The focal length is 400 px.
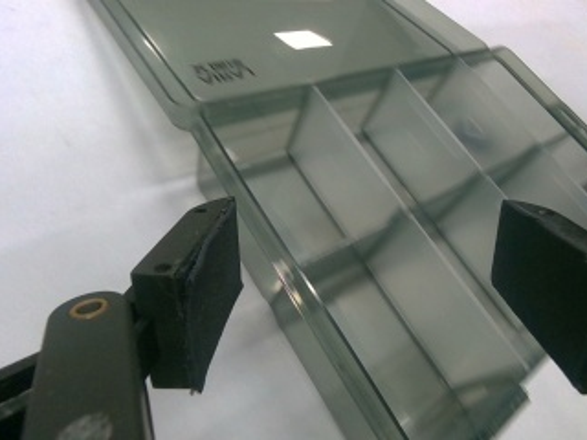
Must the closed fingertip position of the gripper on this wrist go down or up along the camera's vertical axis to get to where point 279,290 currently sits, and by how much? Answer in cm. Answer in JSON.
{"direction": "down", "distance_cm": 2.2}

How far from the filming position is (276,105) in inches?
6.23

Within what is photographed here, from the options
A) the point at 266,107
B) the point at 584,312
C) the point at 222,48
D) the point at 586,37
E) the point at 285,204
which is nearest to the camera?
the point at 584,312

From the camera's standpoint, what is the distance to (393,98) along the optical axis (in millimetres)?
187

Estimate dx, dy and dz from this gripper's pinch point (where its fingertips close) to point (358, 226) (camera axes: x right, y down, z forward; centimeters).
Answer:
(0.8, 0.1, 5.5)

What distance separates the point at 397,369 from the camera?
15.0cm

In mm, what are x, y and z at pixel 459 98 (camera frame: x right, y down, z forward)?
(91, -67, 210)

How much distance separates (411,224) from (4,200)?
0.14 m

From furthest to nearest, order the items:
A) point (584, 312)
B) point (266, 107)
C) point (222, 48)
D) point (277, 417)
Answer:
point (222, 48), point (266, 107), point (277, 417), point (584, 312)

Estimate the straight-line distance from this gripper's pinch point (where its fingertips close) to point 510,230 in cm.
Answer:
4.1

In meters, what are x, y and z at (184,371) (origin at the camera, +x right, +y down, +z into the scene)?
(-0.018, 0.025, 0.068)

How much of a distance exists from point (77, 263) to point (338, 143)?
103 mm

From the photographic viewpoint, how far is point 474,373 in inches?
5.35

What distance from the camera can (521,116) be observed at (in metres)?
0.23

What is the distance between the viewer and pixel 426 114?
0.17 m

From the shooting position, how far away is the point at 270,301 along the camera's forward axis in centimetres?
14.8

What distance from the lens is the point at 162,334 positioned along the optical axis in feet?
0.22

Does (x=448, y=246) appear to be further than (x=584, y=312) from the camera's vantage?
Yes

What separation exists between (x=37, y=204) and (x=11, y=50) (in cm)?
8.0

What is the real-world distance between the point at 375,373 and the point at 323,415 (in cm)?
2.5

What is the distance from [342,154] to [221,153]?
50mm

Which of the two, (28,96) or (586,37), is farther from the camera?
(586,37)

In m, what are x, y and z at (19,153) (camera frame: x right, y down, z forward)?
(-0.103, -0.025, 0.158)

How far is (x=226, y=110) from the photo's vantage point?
14.6 cm

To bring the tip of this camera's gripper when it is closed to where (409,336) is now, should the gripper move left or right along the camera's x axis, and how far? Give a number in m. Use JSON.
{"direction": "right", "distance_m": 0.028}

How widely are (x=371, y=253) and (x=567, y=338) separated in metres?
0.10

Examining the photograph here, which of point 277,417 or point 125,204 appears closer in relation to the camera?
point 277,417
